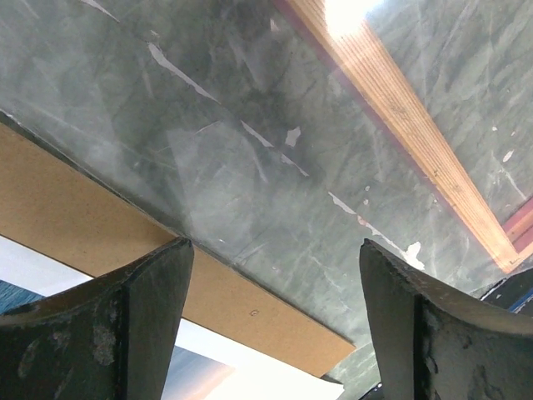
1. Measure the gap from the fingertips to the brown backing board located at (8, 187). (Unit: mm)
95 mm
